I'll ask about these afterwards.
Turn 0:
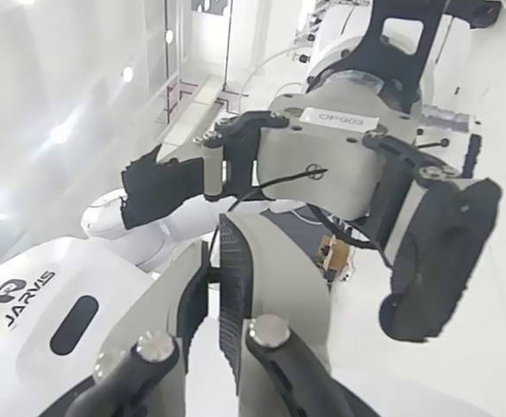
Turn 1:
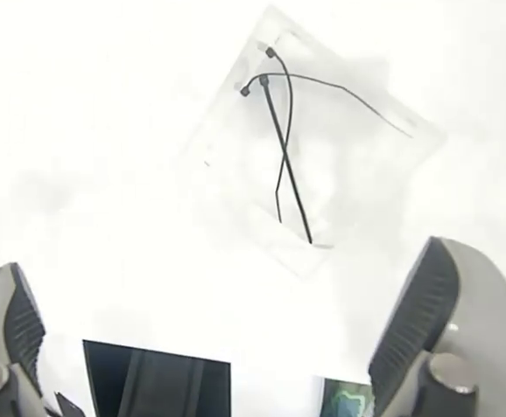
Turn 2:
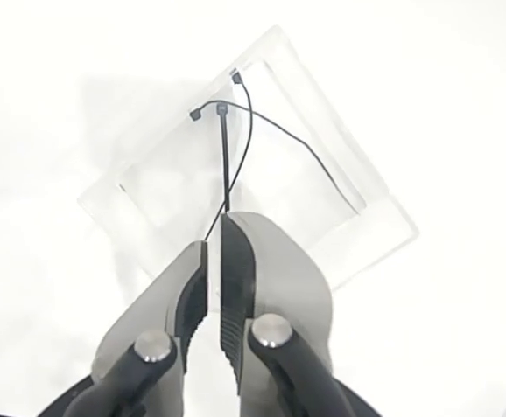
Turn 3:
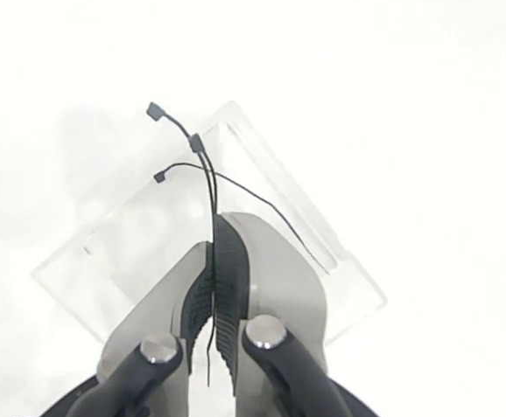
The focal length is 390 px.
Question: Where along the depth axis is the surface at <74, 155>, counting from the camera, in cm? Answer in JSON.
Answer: {"value_cm": 16}

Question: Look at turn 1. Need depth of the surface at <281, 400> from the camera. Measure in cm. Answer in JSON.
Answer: {"value_cm": 69}

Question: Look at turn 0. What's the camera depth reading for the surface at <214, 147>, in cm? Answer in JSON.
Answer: {"value_cm": 18}

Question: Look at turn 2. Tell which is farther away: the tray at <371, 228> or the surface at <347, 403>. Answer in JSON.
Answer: {"value": "tray at <371, 228>"}

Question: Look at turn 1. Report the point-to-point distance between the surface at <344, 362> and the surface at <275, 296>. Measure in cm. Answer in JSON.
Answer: {"value_cm": 7}

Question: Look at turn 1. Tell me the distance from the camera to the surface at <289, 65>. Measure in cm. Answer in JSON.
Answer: {"value_cm": 22}

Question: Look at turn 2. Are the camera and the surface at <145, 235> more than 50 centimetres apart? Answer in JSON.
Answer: {"value": false}

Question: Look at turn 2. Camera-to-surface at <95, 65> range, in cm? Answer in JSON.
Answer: {"value_cm": 17}

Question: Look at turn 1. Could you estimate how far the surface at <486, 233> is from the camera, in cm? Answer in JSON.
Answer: {"value_cm": 22}

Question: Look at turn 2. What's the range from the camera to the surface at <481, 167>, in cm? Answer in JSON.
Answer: {"value_cm": 20}

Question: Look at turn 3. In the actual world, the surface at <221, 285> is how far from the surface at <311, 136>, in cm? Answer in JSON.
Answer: {"value_cm": 10}

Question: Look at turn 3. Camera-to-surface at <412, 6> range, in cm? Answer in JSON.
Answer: {"value_cm": 17}

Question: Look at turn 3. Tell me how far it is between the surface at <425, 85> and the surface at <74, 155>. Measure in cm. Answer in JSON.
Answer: {"value_cm": 15}

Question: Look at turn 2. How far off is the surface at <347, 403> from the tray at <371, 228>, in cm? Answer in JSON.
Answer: {"value_cm": 14}

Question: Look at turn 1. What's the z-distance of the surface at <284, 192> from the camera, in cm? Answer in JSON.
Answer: {"value_cm": 24}

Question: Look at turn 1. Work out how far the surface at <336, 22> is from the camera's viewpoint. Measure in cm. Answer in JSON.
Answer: {"value_cm": 21}

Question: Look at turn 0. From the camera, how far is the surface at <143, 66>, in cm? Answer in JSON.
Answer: {"value_cm": 683}

